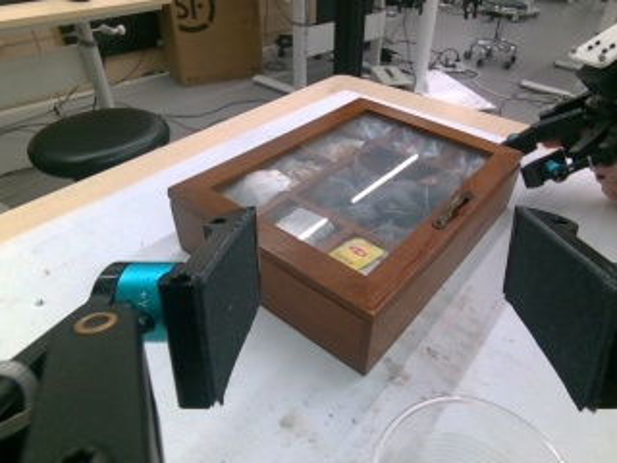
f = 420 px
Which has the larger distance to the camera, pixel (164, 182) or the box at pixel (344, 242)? Pixel (164, 182)
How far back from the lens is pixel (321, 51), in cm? 227 cm
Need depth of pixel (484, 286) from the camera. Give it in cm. 33 cm
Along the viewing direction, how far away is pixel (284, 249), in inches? 11 in
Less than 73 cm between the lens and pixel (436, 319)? Yes
